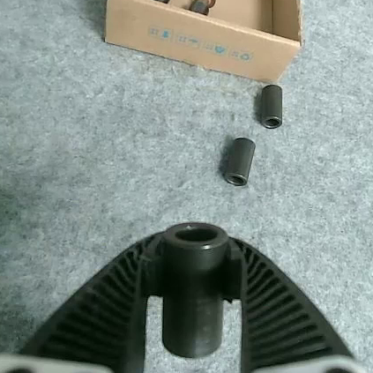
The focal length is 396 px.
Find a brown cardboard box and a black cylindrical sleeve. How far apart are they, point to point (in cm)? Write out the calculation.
Brown cardboard box: at (199, 40), depth ≈ 31.3 cm
Black cylindrical sleeve: at (193, 312), depth ≈ 10.8 cm
Difference across the image ≈ 14.1 cm
Depth difference = 31.3 - 10.8 = 20.5 cm
Distance = sqrt(difference across the image^2 + depth difference^2) = sqrt(14.1^2 + 20.5^2) = 24.9 cm
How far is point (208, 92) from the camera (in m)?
0.333
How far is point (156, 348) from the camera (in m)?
0.240
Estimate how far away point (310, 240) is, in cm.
30.3
